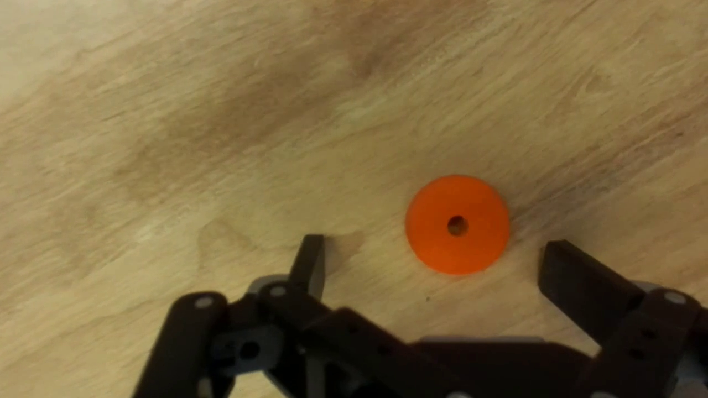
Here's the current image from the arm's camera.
What's the z-distance of point column 673, row 301 from the camera, in centimeters? Reply in plain English.
=> In camera coordinates, point column 673, row 301 has a depth of 11.2 cm.
What's the z-distance of the orange disk @ column 459, row 224 from the camera, in centimeters? Reply in plain English.
=> In camera coordinates, the orange disk @ column 459, row 224 has a depth of 15.0 cm.
What's the z-distance of point column 366, row 341 from the camera, in centimeters? Reply in plain English.
=> In camera coordinates, point column 366, row 341 has a depth of 8.6 cm.
What's the z-distance of point column 591, row 272 from the camera, in centimeters? Reply in plain English.
=> In camera coordinates, point column 591, row 272 has a depth of 12.8 cm.
What's the z-distance of point column 151, row 305 from the camera, in centimeters? Reply in plain English.
=> In camera coordinates, point column 151, row 305 has a depth of 16.3 cm.
What's the z-distance of point column 661, row 163 from the camera, in centimeters? Reply in plain English.
=> In camera coordinates, point column 661, row 163 has a depth of 15.2 cm.
